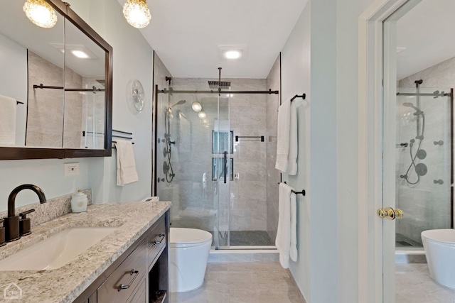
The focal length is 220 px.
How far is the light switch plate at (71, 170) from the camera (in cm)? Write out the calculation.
Endpoints: (64, 169), (79, 169)
True size ~ 9.5 cm
Apparent size = 79 - 64 = 15 px
Distance = focal length * true size / apparent size = 220 * 9.5 / 15 = 139.3 cm
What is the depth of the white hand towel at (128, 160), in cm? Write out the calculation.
Endpoints: (124, 140), (127, 184)
True size ~ 36.5 cm
Apparent size = sqrt((127 - 124)**2 + (184 - 140)**2) = 44 px
Distance = focal length * true size / apparent size = 220 * 36.5 / 44 = 182.5 cm
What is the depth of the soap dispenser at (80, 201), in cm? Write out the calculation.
Endpoints: (79, 189), (79, 212)
True size ~ 14.0 cm
Apparent size = 212 - 189 = 23 px
Distance = focal length * true size / apparent size = 220 * 14.0 / 23 = 133.9 cm
